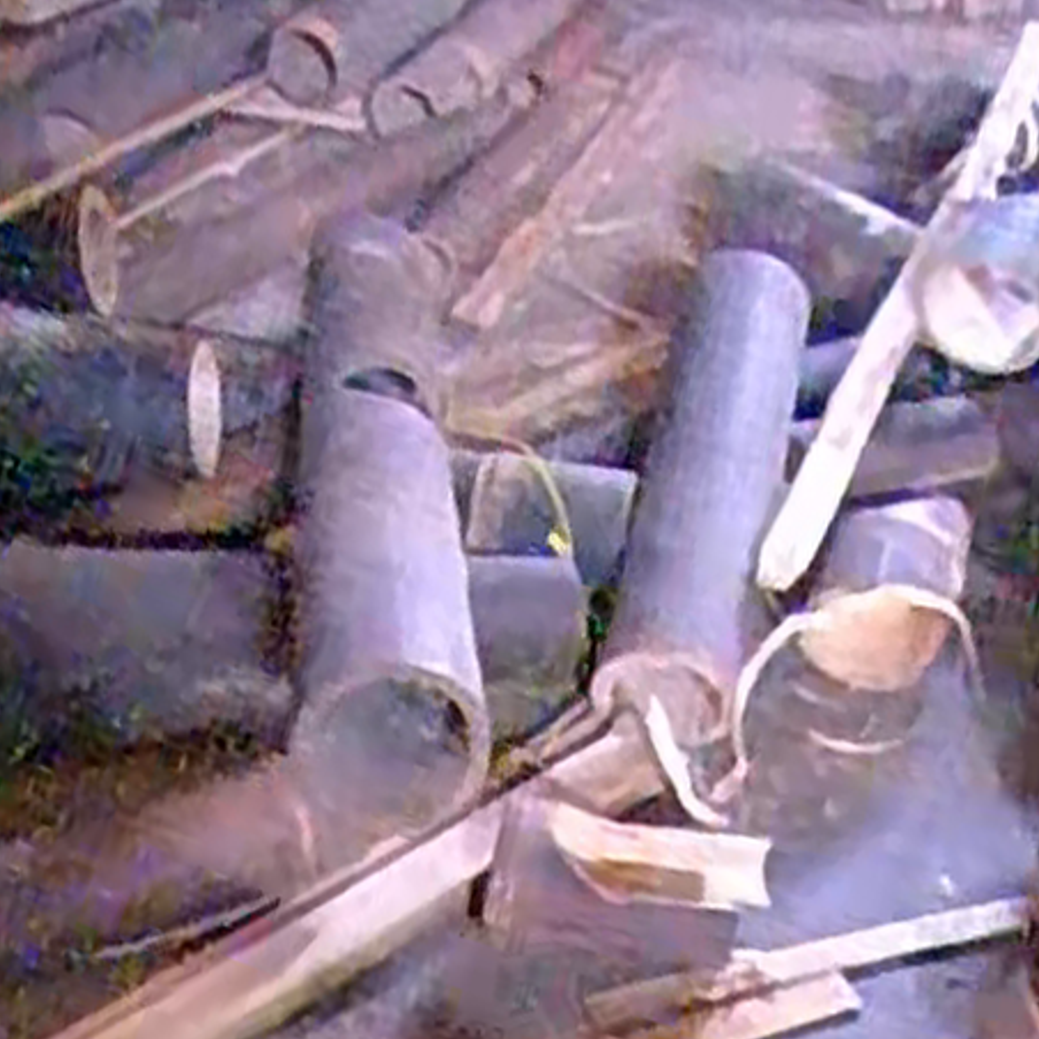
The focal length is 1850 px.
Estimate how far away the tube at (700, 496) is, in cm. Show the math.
Edge pixels: (788, 263), (678, 739)
Physical span ≈ 26.9 cm
Span in the image = √((788 - 678)² + (739 - 263)²) = 489 px
Distance from the camera = focal length · physical span / span in the image = 1850 · 26.9 / 489 = 101.8 cm
